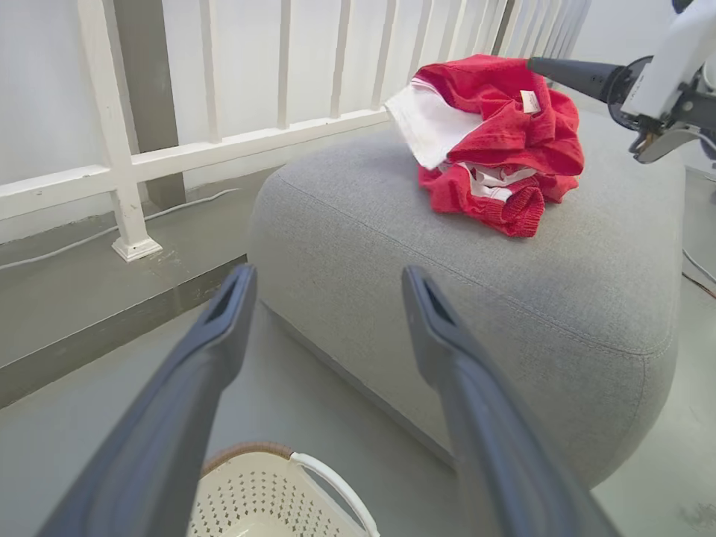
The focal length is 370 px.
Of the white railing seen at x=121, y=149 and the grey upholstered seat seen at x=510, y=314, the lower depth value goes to the grey upholstered seat.
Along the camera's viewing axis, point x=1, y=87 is 21.9 inches out.
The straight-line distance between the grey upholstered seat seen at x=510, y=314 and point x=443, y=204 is 5.4 inches.
